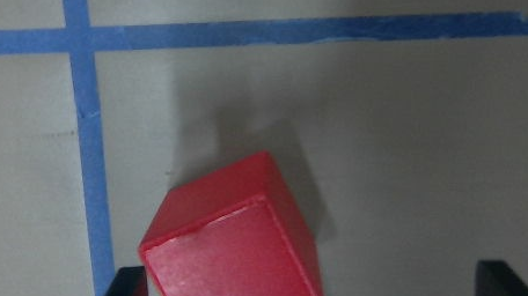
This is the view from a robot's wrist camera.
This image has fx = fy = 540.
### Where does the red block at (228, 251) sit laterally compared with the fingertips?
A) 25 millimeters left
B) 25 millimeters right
A)

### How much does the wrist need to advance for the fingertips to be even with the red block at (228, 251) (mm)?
17 millimeters.

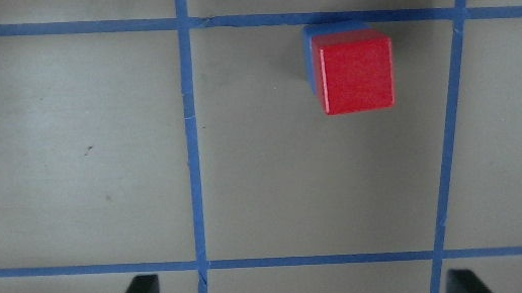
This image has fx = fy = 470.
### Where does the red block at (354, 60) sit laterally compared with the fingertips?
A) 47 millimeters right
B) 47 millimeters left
A)

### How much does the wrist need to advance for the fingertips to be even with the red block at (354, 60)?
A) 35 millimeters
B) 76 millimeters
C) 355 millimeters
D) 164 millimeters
D)

